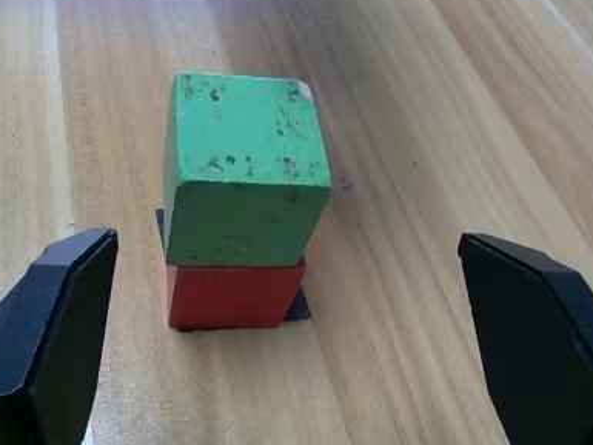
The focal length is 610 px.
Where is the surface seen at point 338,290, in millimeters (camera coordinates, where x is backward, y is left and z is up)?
(-236, -16, -26)

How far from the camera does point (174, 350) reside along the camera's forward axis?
20.4 cm

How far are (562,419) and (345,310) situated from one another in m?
0.138

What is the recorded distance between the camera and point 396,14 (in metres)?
0.360

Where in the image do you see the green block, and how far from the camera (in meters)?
[242,168], 0.152 meters

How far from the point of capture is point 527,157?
311 millimetres

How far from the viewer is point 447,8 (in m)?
0.378

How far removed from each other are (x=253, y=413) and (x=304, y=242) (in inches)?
2.48

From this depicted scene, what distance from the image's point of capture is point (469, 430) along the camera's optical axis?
0.214 metres

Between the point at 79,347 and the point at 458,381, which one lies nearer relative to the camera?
the point at 79,347

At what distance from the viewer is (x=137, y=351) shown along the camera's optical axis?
200mm

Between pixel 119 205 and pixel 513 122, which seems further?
pixel 513 122

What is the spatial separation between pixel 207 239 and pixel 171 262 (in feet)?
0.051

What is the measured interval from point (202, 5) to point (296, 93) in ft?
0.576

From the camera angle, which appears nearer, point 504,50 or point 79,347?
point 79,347

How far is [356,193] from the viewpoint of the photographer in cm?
26.9

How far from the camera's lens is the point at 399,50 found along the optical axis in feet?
1.116

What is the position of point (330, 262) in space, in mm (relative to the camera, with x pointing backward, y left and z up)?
(-243, -13, -16)

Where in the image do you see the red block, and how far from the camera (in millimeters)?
(233,294), 195 millimeters
